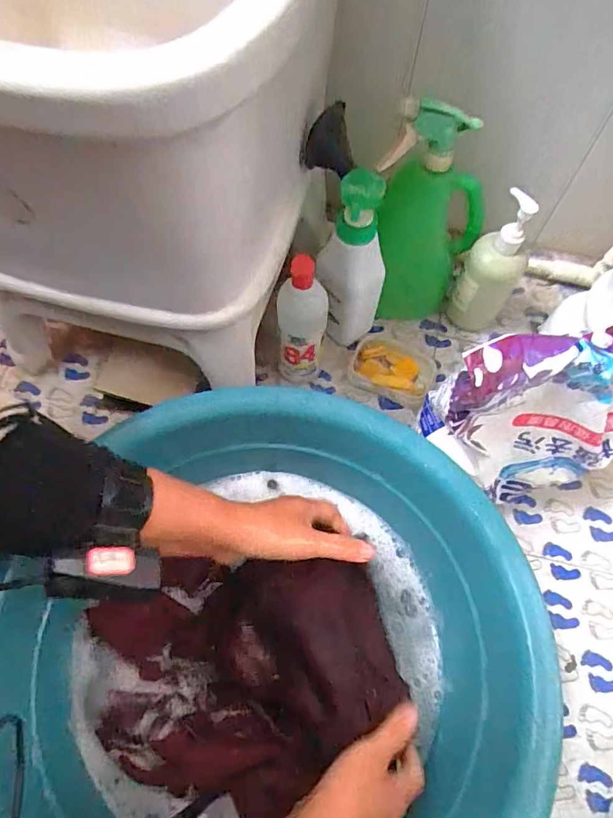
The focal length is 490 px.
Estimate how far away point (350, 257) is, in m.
0.568
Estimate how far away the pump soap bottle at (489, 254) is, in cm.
64.4
